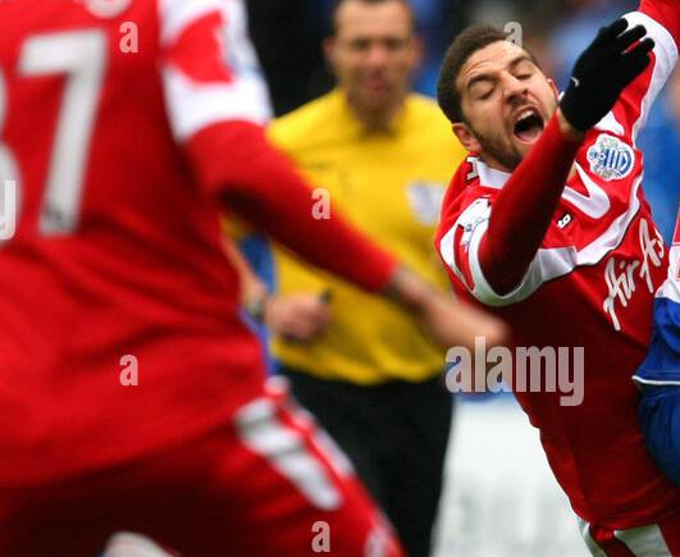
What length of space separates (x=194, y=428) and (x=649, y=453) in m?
2.00

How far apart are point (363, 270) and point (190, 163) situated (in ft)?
1.34

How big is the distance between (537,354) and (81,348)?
1853mm

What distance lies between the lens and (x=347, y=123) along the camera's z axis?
9267 mm

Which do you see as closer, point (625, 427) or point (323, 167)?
point (625, 427)

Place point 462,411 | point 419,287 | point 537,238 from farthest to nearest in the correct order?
point 462,411
point 537,238
point 419,287

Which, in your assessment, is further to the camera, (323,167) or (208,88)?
(323,167)

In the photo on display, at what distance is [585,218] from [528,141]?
9.5 inches

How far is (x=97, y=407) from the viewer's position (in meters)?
4.53

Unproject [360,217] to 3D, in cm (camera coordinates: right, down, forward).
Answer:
(7, -22, 904)

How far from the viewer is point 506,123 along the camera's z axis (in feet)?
20.4

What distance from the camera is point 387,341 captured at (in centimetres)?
898

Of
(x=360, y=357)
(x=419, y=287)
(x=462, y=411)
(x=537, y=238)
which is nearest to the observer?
(x=419, y=287)

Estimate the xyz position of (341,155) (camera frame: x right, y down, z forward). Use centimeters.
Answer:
(1, -45, 920)

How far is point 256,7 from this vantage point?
14699 mm

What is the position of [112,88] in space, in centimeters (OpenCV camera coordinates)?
(-41, -34, 458)

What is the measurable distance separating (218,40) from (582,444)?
212 centimetres

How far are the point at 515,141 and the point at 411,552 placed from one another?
3.14m

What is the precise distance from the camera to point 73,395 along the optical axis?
179 inches

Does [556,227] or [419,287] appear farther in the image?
[556,227]

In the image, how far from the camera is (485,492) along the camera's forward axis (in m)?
12.4

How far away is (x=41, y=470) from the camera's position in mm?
4551

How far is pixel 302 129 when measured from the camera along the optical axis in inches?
367
